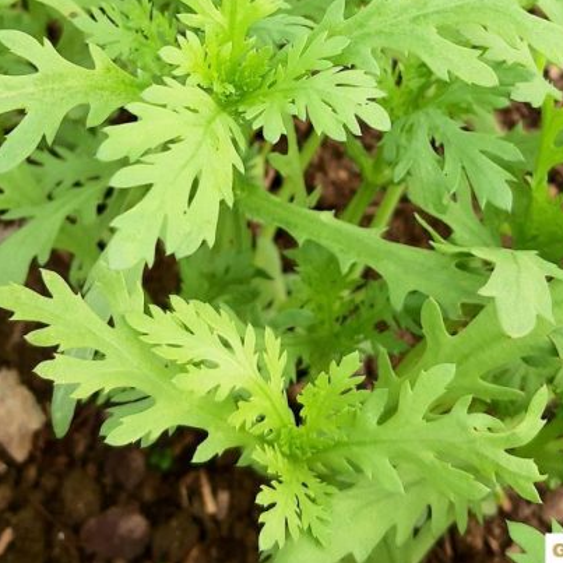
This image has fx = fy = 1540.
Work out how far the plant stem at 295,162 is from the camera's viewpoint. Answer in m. The plant stem at 295,162 sits about 0.471 meters away.
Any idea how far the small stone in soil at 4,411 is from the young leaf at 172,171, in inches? 6.8 inches or so.
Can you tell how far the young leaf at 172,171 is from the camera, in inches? 14.9 inches or so.
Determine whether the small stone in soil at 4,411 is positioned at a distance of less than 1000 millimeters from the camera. yes
